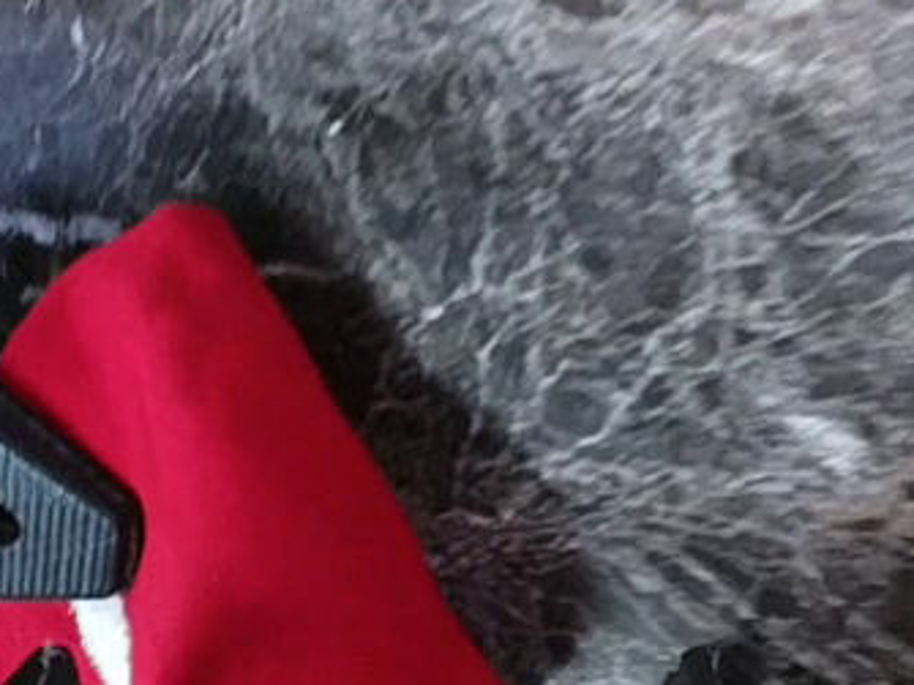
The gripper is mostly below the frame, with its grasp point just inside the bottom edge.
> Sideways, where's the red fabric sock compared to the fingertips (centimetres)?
Left by 0.9 centimeters
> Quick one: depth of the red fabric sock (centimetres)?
~10.0 centimeters
